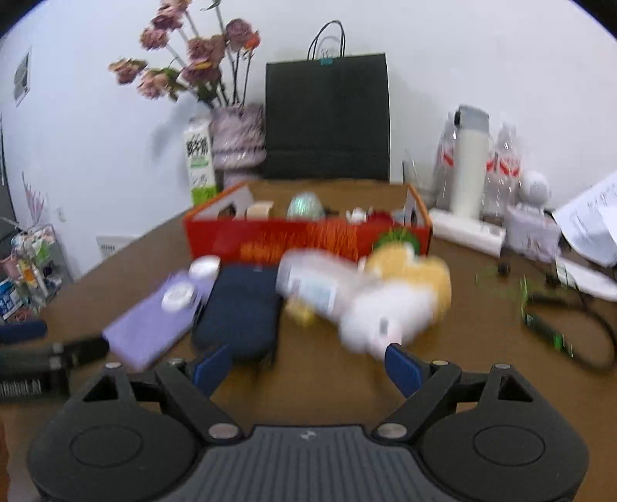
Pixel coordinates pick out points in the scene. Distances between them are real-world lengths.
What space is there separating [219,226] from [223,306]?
0.490ft

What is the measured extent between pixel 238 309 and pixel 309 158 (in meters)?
0.405

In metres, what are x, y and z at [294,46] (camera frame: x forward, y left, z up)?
(0.502, 0.035, 0.535)

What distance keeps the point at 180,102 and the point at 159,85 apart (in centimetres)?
25.5

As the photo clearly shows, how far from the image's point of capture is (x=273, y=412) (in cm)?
19.5

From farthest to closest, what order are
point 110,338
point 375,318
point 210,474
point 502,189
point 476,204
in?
point 502,189 → point 476,204 → point 110,338 → point 375,318 → point 210,474

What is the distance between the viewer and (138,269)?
0.402 m

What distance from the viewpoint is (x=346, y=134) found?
49.7 centimetres

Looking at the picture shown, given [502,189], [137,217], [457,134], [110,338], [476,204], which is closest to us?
[110,338]

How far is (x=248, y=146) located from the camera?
56.5cm

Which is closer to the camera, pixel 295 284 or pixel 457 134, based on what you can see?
pixel 295 284

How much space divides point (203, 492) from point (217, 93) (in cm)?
67.2

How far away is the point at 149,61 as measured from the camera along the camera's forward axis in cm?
58.6

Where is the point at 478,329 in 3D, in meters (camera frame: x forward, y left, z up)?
(0.255, -0.173, -0.052)

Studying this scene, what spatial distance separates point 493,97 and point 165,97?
87.9 centimetres

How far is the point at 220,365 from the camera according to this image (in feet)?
0.382

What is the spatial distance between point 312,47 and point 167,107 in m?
0.471

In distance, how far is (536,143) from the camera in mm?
441

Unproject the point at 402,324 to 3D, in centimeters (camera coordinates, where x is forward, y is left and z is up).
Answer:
(22.0, -7.4, -3.7)

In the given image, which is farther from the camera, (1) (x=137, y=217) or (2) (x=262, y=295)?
(1) (x=137, y=217)

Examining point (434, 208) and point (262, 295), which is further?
point (434, 208)

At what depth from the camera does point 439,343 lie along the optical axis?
0.245 m

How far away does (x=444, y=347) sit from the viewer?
0.240 m
